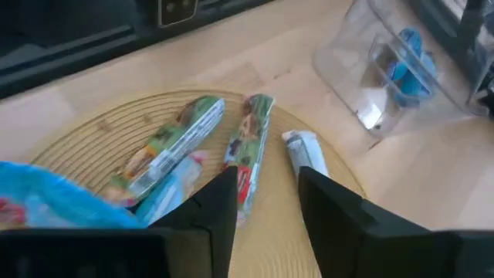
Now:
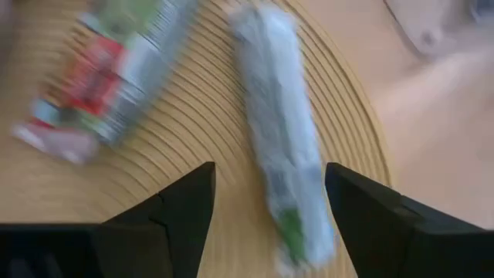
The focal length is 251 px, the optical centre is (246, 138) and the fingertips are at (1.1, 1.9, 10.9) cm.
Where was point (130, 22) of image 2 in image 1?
[249, 157]
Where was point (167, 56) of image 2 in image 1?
[261, 166]
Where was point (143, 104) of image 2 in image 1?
[255, 191]
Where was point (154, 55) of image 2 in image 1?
[258, 168]
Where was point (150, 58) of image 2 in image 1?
[258, 170]
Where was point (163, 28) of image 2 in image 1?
[260, 156]
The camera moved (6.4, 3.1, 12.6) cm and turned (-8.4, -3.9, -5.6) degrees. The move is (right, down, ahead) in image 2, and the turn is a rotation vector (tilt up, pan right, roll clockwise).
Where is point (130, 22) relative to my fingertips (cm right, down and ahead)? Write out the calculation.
Match in image 1: (249, 157)
Lens distortion: small
Corrected for the turn = (249, 157) rotated by (8.4, 3.9, 5.6) degrees = (266, 121)
Parallax in x = 266 - 130 = 136 px
Pixels from centre = 266 - 246 = 20 px
Depth = (focal length × move right - pixels from centre × move ahead) / parallax = (251 × 6.4 - 20 × 12.6) / 136 = (1606.4 - 252) / 136 = 1354.4 / 136 = 10.0 cm
Right of the camera = (x - centre x) × depth / focal length = (130 - 246) × 10.0 / 251 = -4.6 cm
Down from the camera = (y - centre y) × depth / focal length = (22 - 138) × 10.0 / 251 = -4.6 cm
From the fingertips = (right, down, depth) - fingertips = (-4.6, -4.6, 10.0) - (1.1, 1.9, 10.9) = (-5.7, -6.5, -0.9) cm
Is that point where the fingertips would close? no
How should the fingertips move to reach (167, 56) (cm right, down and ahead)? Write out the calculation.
Match in image 1: (261, 166)
Lens distortion: small
Corrected for the turn = (261, 166) rotated by (8.4, 3.9, 5.6) degrees = (277, 131)
Parallax in x = 277 - 167 = 110 px
Pixels from centre = 277 - 246 = 31 px
Depth = (focal length × move right - pixels from centre × move ahead) / parallax = (251 × 6.4 - 31 × 12.6) / 110 = (1606.4 - 390.6) / 110 = 1215.8 / 110 = 11.1 cm
Right of the camera = (x - centre x) × depth / focal length = (167 - 246) × 11.1 / 251 = -3.5 cm
Down from the camera = (y - centre y) × depth / focal length = (56 - 138) × 11.1 / 251 = -3.6 cm
From the fingertips = (right, down, depth) - fingertips = (-3.5, -3.6, 11.1) - (1.1, 1.9, 10.9) = (-4.6, -5.5, 0.2) cm
Is that point where the fingertips would close? no
